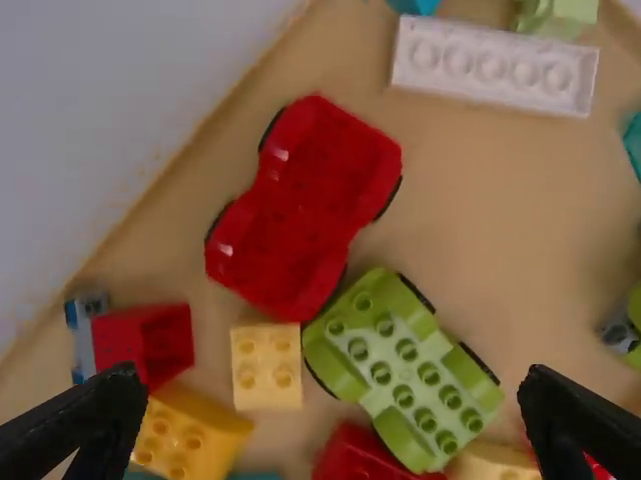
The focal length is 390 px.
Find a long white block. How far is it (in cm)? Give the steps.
Pixel: (493, 65)
Edges: (395, 49), (594, 84)
Size in the image = √((594 - 395)² + (84 - 49)²) = 202 px
Real size ≈ 9.8 cm
Distance = focal length · real size / size in the image = 390 · 9.8 / 202 = 18.9 cm
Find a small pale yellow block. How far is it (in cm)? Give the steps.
Pixel: (266, 365)
Edges: (265, 322), (268, 409)
Size in the image = √((268 - 265)² + (409 - 322)²) = 87 px
Real size ≈ 4.3 cm
Distance = focal length · real size / size in the image = 390 · 4.3 / 87 = 19.3 cm
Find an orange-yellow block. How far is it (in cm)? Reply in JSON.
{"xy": [189, 436], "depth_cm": 18.4}
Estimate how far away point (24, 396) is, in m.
0.202
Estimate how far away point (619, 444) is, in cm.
6.4
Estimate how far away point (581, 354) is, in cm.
20.9
